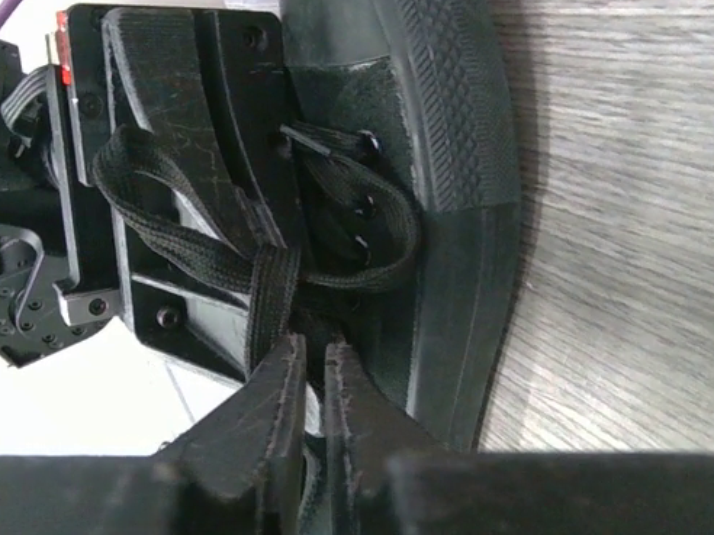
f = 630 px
**Estimate the distance from the camera to point (x=35, y=390).**
77.0 centimeters.

**Estimate the distance from the camera to point (x=257, y=384).**
10.5 centimeters.

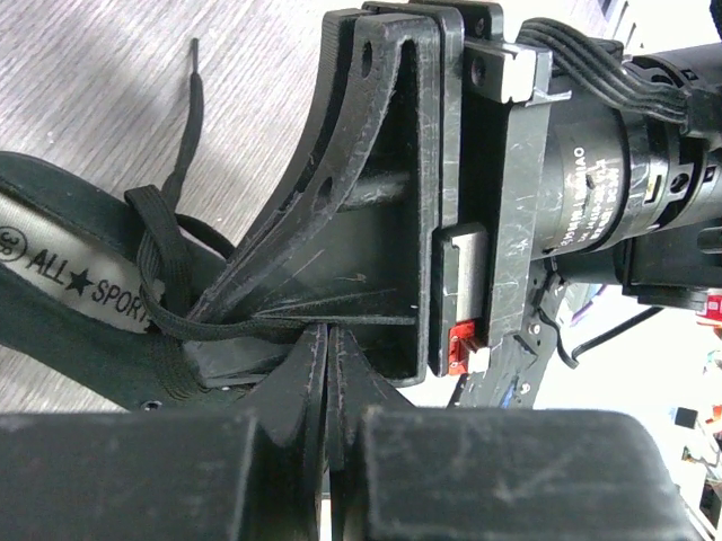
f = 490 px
**Estimate the distance from the camera to point (x=436, y=42).**
10.2 centimeters.

**Estimate the distance from the camera to point (x=381, y=262).**
14.2 centimeters.

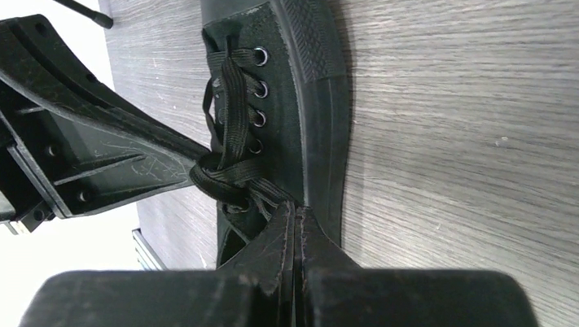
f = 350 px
**Estimate the distance from the camera to point (x=281, y=103).**
17.7 centimeters.

**Estimate the distance from the camera to point (x=362, y=96).**
17.7 centimeters.

